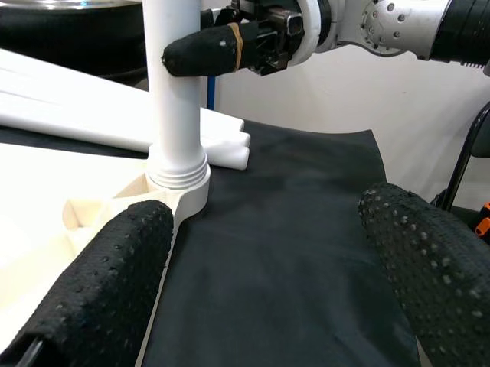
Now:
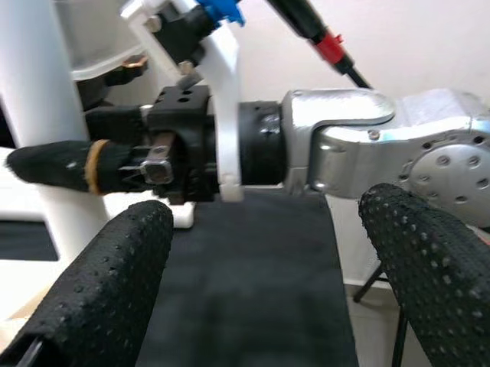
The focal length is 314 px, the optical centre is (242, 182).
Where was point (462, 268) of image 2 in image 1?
on the gripper
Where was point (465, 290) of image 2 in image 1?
on the gripper
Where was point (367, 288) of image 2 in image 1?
hidden
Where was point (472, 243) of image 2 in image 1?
on the gripper
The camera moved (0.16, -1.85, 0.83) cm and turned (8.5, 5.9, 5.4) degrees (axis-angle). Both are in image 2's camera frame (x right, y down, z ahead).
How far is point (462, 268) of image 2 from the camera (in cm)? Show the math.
In image 1: it moves with the camera, so can't triangulate
Estimated depth ≈ 6.2 cm
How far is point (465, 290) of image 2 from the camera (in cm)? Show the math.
In image 1: it moves with the camera, so can't triangulate
Estimated depth ≈ 6.0 cm
